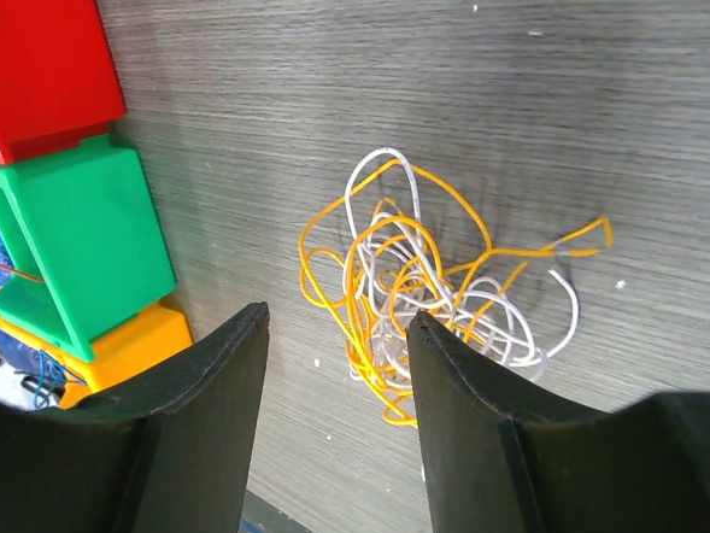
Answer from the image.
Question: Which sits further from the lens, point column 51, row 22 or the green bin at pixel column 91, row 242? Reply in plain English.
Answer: It would be the green bin at pixel column 91, row 242.

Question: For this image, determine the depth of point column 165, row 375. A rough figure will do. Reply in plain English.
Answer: Depth: 9 cm.

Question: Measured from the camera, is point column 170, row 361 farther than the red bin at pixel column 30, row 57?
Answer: no

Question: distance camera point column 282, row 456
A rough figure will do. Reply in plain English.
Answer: Its depth is about 36 cm.

